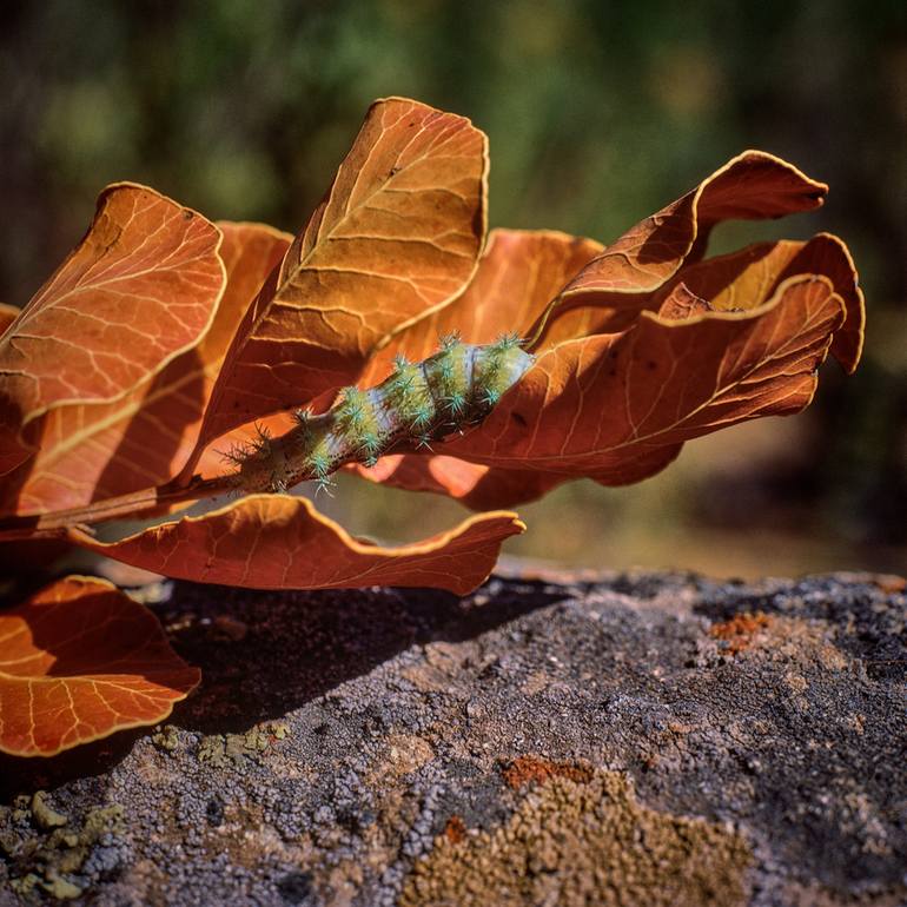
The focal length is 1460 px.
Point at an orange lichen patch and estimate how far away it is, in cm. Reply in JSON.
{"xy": [584, 855], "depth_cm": 19.2}
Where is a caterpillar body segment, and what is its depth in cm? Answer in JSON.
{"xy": [388, 415], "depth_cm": 20.9}
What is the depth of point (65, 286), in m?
0.203
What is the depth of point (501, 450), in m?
0.212
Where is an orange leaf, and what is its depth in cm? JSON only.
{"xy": [306, 548], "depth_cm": 19.1}
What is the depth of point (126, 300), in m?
0.200
